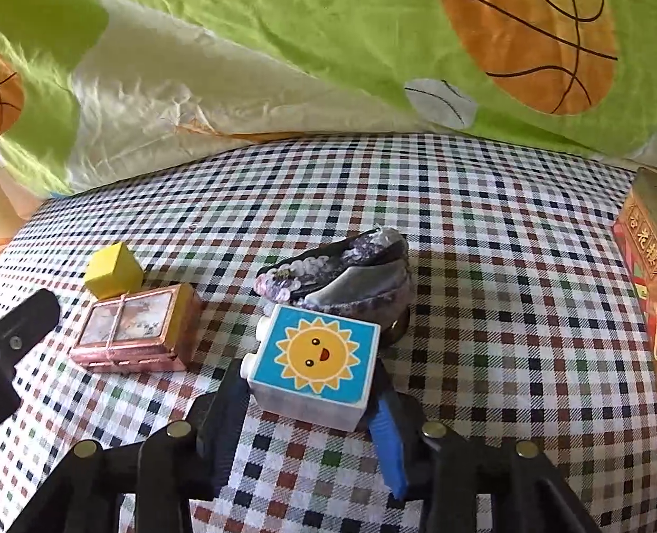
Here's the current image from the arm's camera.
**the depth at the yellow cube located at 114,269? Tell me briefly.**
Approximately 15.2 cm.

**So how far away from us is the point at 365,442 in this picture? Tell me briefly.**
Looks like 10.8 cm.

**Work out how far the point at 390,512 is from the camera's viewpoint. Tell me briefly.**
The camera is 8.8 cm from the point at 390,512.

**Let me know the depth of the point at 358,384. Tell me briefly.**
Close to 9.4 cm.

